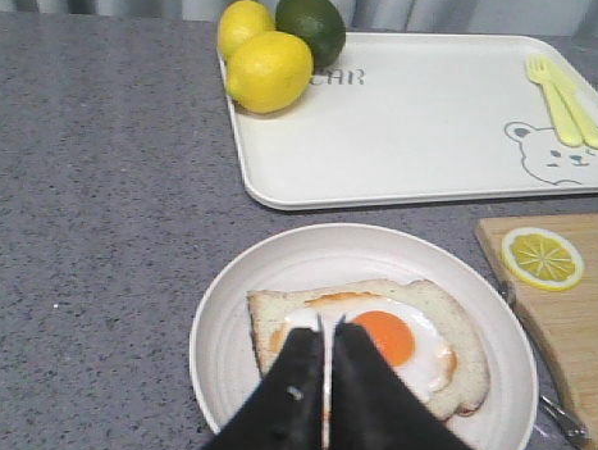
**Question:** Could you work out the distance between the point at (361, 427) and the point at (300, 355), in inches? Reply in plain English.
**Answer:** Straight line: 1.0 inches.

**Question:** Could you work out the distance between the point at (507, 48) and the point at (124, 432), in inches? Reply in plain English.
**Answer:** Straight line: 22.7 inches.

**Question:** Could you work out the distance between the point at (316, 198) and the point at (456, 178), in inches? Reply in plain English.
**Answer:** Straight line: 4.9 inches.

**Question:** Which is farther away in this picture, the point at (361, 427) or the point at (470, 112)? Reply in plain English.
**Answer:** The point at (470, 112) is further.

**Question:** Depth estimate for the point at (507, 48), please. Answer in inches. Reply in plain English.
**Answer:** 27.4 inches, roughly.

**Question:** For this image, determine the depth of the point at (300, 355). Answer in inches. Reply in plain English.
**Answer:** Around 4.2 inches.

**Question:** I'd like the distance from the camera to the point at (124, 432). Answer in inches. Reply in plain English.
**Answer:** Around 13.1 inches.

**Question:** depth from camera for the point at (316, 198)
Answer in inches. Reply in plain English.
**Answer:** I'd estimate 19.0 inches.

